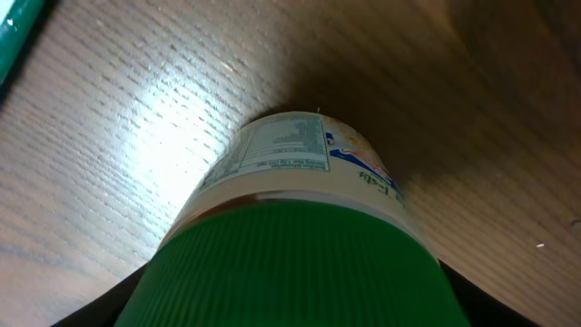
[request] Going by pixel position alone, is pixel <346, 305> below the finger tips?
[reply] yes
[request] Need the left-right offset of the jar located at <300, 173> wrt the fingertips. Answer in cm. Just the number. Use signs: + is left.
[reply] -0.3
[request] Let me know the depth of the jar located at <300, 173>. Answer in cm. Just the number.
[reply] 7.6
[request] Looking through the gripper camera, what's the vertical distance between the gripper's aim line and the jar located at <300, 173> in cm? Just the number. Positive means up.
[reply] 3.7
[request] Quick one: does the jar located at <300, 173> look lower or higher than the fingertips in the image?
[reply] higher
